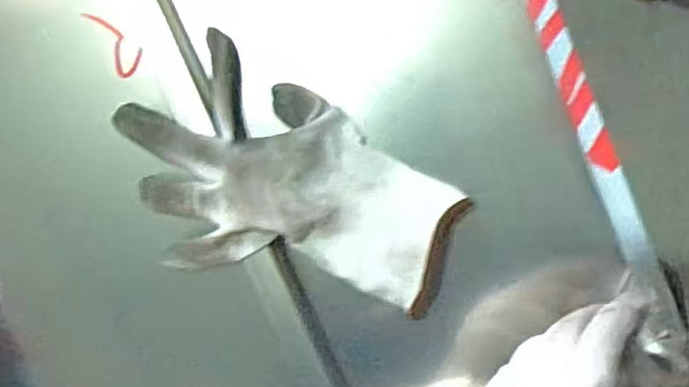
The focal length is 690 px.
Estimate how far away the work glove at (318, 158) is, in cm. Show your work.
Edge pixels: (116, 107), (429, 309)
True span ≈ 21.2 cm
Apparent span = √((429 − 116)² + (309 − 107)²) = 373 px
Distance = focal length × true span ÷ apparent span = 690 × 21.2 ÷ 373 = 39.2 cm
